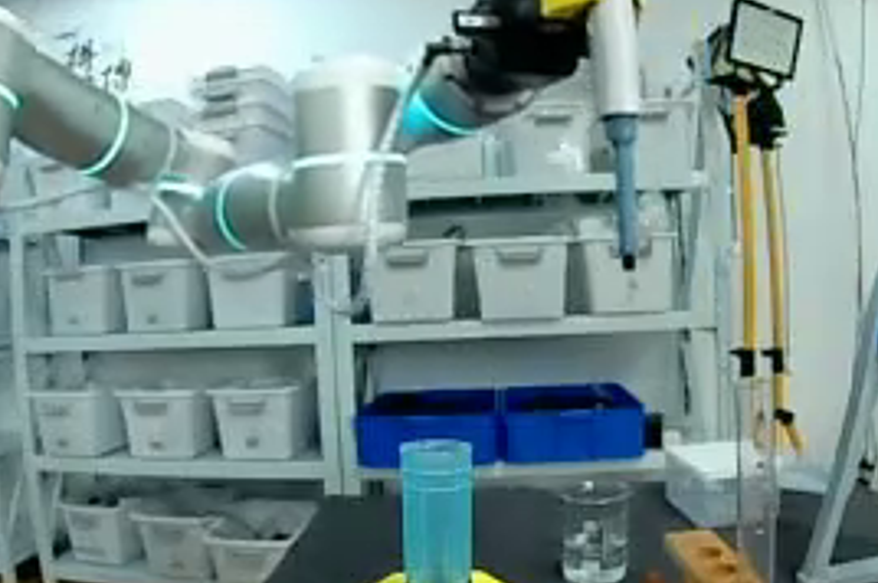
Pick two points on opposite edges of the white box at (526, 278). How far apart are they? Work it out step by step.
Physical size ≈ 25.1 cm
Opposite edges: (476, 278), (565, 278)
Size in the image = 565 − 476 = 89 px
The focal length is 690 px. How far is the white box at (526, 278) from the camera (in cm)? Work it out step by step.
Distance = focal length × physical size ÷ size in the image = 690 × 25.1 ÷ 89 = 194.6 cm
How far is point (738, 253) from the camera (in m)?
1.90
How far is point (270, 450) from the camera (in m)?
2.12
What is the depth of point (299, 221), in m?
0.59
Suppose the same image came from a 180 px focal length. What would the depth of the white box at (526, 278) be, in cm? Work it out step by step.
Distance = focal length × physical size ÷ size in the image = 180 × 25.1 ÷ 89 = 50.8 cm
